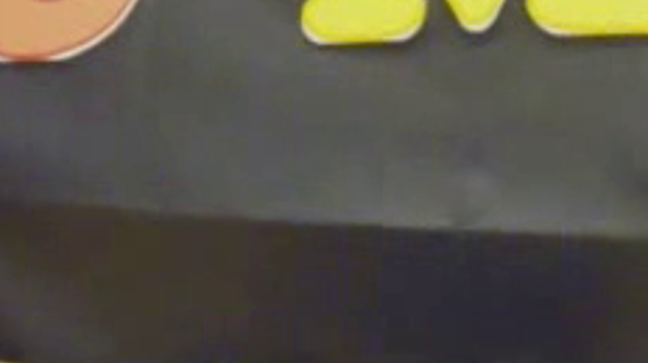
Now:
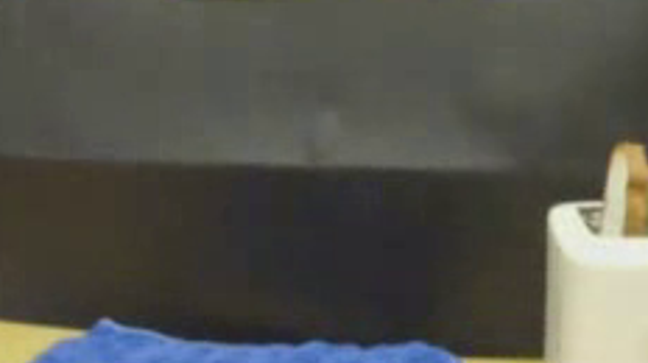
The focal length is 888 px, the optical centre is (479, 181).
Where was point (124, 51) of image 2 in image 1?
[250, 101]
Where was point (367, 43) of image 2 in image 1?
[517, 102]
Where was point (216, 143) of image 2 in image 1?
[355, 201]
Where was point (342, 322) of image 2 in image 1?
out of view
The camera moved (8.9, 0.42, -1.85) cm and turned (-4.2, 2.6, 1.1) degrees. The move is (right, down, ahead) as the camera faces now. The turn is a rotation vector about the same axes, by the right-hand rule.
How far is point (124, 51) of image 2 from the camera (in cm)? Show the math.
Same point in image 1: (250, 101)
Lens distortion: too large to triangulate
Estimated depth ≈ 74.3 cm
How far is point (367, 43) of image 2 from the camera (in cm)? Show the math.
Same point in image 1: (517, 102)
Lens distortion: too large to triangulate
Estimated depth ≈ 69.7 cm
